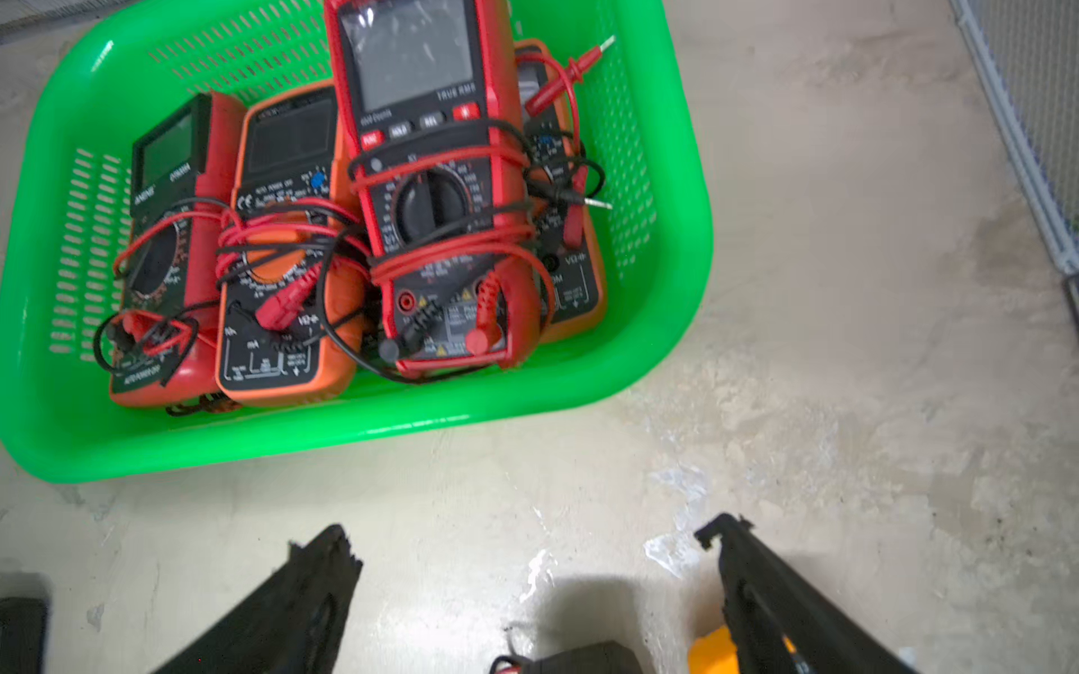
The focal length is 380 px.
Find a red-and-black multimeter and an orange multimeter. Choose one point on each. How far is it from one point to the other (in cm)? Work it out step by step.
Red-and-black multimeter: at (425, 71), depth ≈ 16.5 cm
Orange multimeter: at (571, 256), depth ≈ 22.3 cm
Difference across the image ≈ 9.5 cm
Depth difference = 22.3 - 16.5 = 5.8 cm
Total distance = sqrt(difference across the image^2 + depth difference^2) = sqrt(9.5^2 + 5.8^2) = 11.1 cm
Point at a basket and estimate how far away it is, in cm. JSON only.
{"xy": [166, 50], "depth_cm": 24.9}
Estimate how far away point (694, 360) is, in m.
0.23
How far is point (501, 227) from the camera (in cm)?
16.4
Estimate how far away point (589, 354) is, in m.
0.15
